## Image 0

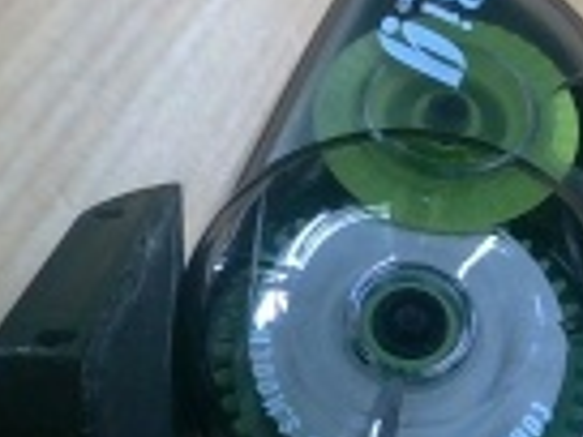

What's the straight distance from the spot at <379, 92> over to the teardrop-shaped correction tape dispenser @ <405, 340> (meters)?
0.027
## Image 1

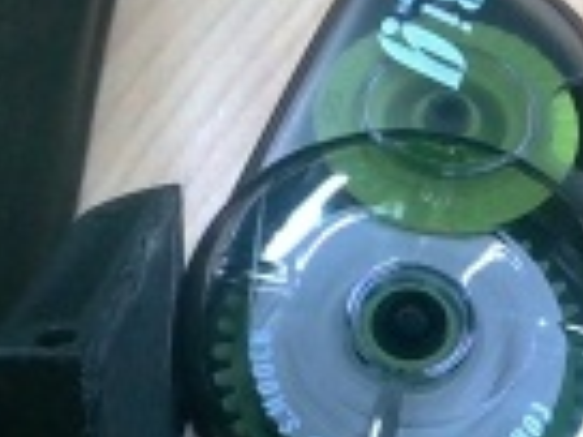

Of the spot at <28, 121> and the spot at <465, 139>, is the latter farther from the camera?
no
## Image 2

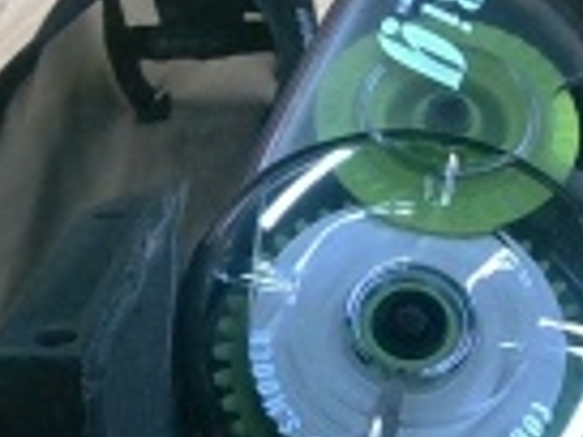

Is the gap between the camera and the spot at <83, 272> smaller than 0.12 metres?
yes
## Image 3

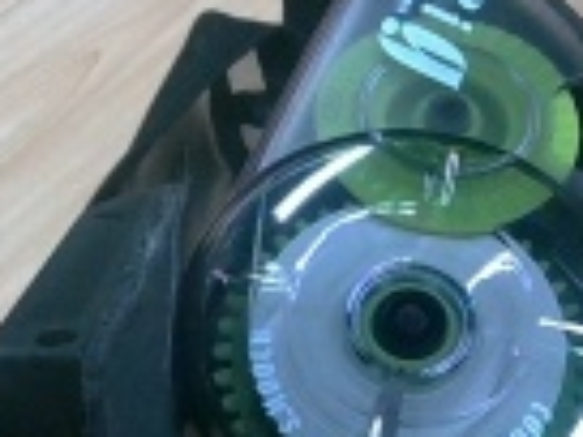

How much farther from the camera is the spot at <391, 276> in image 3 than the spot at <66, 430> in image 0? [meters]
0.021
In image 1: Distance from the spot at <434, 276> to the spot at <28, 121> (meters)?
0.082
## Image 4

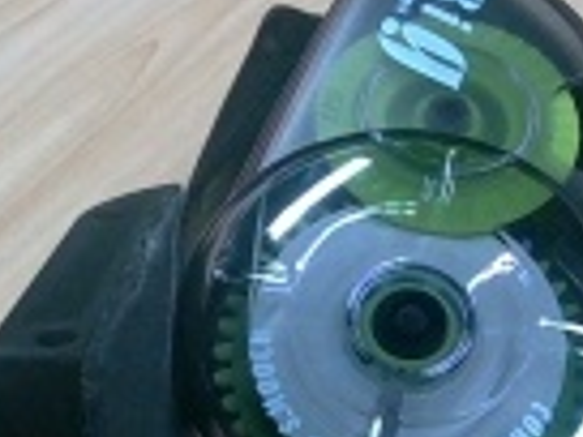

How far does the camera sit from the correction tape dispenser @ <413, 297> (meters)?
0.093
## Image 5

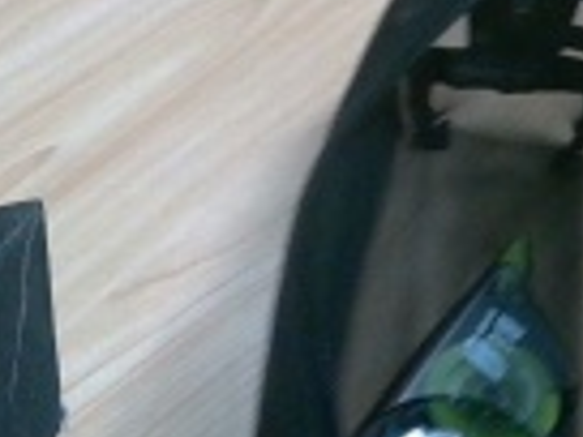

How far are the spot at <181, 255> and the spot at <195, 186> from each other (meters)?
0.026
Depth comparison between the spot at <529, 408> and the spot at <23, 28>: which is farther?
spot at <23, 28>
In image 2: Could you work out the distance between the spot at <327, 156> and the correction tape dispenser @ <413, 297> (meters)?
0.017
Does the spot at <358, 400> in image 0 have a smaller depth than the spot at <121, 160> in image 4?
yes
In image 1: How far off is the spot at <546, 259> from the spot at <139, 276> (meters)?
0.041
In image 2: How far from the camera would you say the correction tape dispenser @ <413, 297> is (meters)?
0.093
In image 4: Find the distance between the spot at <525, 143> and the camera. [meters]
0.098
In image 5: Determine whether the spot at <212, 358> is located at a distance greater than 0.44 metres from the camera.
no
